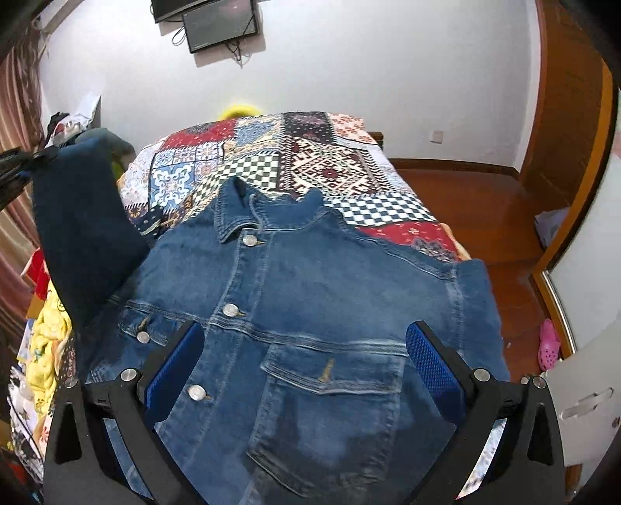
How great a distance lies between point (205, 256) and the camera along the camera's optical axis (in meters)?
0.314

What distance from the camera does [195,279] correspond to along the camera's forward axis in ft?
0.961

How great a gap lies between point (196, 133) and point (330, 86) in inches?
35.35

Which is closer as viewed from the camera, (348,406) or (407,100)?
(348,406)

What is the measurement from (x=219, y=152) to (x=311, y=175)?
28.4 cm

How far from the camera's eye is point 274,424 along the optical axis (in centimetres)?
17.0

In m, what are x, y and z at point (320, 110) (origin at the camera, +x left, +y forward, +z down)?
(-0.103, 1.214, -0.872)

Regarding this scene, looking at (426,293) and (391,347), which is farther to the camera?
(426,293)

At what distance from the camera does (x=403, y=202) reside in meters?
0.407

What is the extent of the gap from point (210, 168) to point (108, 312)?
44.1cm

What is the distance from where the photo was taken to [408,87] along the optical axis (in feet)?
3.452

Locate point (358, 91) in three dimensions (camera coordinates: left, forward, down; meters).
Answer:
(-0.320, 1.111, -0.960)

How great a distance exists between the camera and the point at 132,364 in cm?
21.2

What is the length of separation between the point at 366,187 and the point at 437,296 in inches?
11.83

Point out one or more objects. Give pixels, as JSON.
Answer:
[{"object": "dark flat screen", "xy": [221, 23]}]

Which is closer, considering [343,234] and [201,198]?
[343,234]

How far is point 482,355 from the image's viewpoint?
7.23 inches

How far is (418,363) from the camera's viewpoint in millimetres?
92
